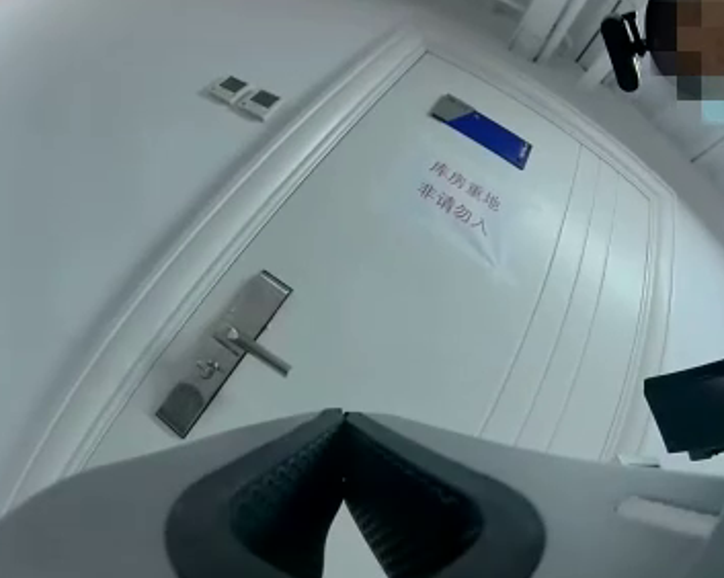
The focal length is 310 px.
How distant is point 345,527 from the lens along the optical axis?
453 millimetres

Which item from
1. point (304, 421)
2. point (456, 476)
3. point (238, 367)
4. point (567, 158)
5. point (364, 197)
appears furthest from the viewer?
point (567, 158)

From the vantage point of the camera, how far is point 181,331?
0.502 metres

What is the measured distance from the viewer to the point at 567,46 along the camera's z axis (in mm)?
889

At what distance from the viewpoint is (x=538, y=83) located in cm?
83.3

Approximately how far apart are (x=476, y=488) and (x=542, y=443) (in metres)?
0.633

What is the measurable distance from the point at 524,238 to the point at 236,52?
0.927 meters

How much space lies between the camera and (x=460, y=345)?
22.42 inches

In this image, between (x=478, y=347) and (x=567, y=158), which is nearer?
(x=478, y=347)

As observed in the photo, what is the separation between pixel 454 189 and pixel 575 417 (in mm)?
556

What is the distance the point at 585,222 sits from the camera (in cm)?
70.3

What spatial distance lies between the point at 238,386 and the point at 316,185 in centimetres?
42.1

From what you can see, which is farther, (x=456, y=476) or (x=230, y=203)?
(x=230, y=203)

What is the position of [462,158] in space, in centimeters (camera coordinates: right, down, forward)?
(24.6, -31.2, 69.7)

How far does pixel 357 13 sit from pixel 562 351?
3.907 feet

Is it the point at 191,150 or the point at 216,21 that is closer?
the point at 191,150

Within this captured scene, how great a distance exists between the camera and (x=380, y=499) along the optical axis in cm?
9.1

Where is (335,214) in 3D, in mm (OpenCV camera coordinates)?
(-53, -151, 609)

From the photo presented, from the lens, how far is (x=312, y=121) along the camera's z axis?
64.5 centimetres

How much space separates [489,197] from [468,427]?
492 mm

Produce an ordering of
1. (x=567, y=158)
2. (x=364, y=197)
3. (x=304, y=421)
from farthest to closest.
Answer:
(x=567, y=158)
(x=364, y=197)
(x=304, y=421)

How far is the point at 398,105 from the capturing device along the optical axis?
72.2 cm

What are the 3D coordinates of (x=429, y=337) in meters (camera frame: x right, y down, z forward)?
(0.125, 0.089, 0.566)
